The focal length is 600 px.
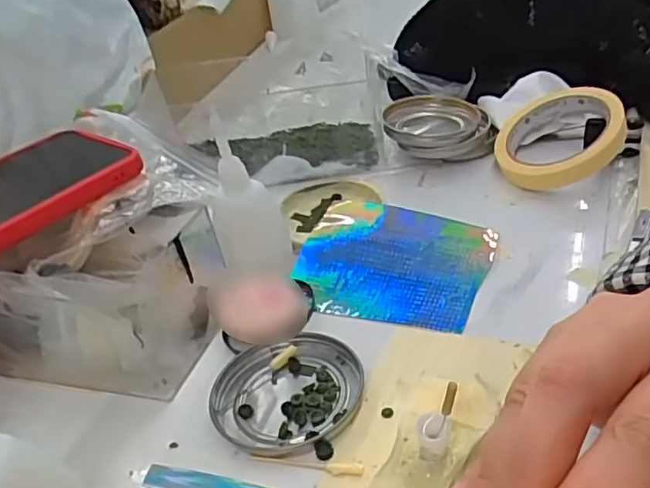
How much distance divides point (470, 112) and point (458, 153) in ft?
0.175

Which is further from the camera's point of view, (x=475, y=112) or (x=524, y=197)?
(x=475, y=112)

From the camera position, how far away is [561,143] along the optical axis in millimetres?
495

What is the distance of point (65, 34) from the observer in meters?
0.470

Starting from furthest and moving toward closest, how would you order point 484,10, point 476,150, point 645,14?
1. point 484,10
2. point 645,14
3. point 476,150

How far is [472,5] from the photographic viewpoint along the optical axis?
0.635m

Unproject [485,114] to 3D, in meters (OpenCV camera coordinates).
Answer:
(0.136, -0.106, 0.504)

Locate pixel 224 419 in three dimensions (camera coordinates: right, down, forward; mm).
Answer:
(-51, 93, 317)

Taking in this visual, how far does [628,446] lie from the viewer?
0.431 feet

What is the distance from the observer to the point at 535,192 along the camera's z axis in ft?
1.439

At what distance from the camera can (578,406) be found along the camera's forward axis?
140mm

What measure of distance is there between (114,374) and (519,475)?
0.844ft

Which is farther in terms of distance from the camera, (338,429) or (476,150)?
(476,150)

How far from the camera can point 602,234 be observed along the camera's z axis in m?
0.391

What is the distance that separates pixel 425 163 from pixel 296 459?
281mm

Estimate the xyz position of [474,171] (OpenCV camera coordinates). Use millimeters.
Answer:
(124, -57, 487)

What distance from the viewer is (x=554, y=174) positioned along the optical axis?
0.421 meters

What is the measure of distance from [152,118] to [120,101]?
0.204ft

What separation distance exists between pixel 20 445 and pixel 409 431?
0.157 meters

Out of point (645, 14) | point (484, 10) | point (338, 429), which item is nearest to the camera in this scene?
point (338, 429)

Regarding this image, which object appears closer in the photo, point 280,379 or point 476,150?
point 280,379

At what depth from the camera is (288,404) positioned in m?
0.314
